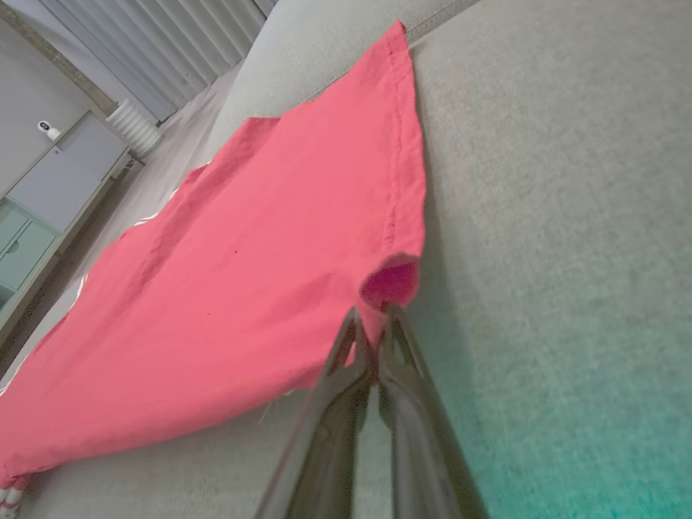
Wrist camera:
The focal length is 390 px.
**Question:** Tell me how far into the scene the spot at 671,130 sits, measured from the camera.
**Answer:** 12.1 cm

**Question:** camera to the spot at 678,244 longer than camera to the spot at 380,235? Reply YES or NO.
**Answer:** NO

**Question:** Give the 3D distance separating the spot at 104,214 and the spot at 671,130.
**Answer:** 318.3 cm

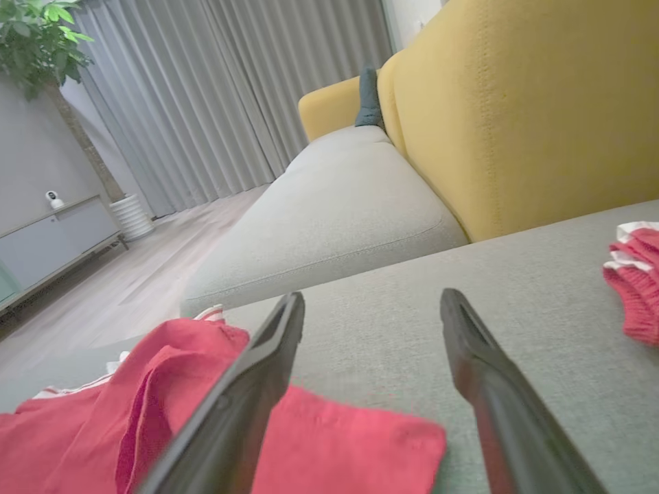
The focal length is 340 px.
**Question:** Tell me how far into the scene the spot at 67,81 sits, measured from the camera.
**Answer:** 329.7 cm

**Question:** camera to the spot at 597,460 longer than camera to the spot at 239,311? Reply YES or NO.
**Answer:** NO

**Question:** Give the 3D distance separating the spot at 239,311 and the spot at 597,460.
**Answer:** 38.9 cm

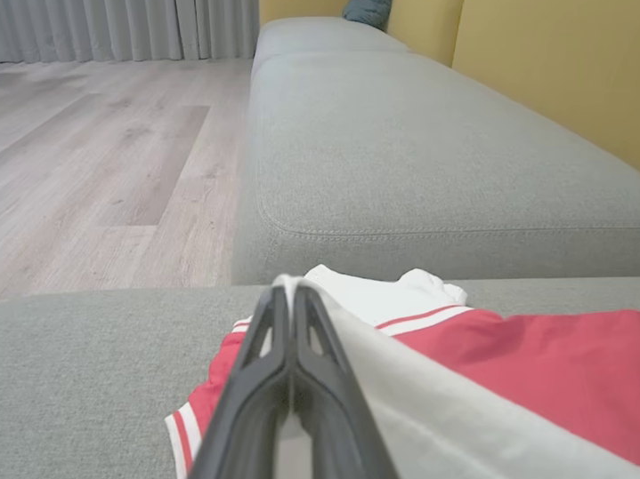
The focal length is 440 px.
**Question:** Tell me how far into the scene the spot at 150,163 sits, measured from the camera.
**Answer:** 150.5 cm

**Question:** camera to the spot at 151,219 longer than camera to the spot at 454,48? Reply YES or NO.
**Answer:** NO

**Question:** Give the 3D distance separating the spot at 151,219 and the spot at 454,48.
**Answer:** 107.2 cm

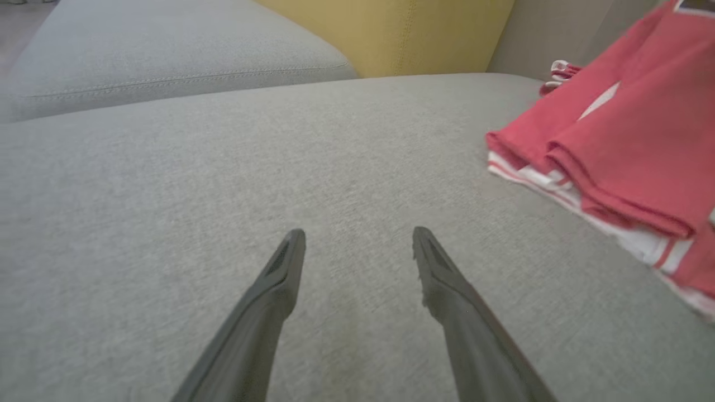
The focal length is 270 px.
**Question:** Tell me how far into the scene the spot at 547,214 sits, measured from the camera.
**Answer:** 18.5 cm

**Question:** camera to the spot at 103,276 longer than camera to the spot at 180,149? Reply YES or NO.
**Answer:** NO

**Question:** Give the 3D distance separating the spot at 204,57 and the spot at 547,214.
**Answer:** 50.4 cm

